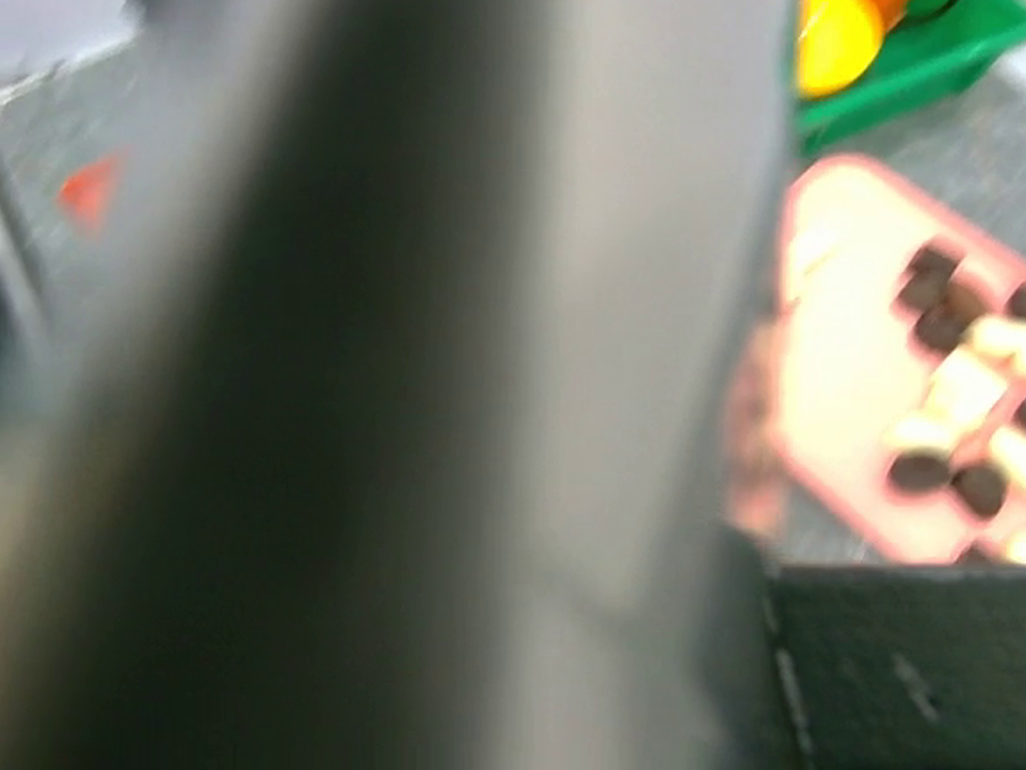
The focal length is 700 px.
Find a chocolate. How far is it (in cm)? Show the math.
Location: (977, 484)
Endpoints: (966, 502), (999, 473)
Size in the image = sqrt((999 - 966)^2 + (502 - 473)^2) = 44 px
Physical size: about 2.6 cm
Depth = focal length * physical size / size in the image = 700 * 2.6 / 44 = 41.4 cm
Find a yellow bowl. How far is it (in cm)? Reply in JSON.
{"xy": [843, 31], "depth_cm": 49.9}
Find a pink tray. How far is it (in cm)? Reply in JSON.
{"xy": [854, 374], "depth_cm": 43.2}
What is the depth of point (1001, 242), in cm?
47.8
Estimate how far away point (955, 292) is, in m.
0.438
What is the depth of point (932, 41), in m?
0.541
